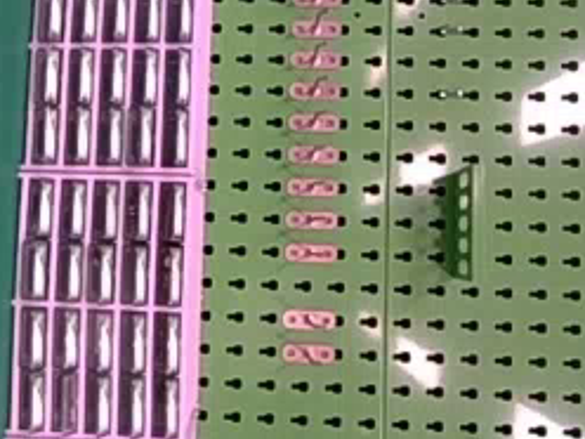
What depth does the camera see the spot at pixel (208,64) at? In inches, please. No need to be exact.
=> 30
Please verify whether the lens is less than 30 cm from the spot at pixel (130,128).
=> No
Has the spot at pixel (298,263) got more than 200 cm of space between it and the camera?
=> No
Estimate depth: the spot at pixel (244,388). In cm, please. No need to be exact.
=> 76
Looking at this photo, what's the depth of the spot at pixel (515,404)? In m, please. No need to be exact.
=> 0.78
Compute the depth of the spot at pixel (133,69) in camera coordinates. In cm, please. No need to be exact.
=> 62
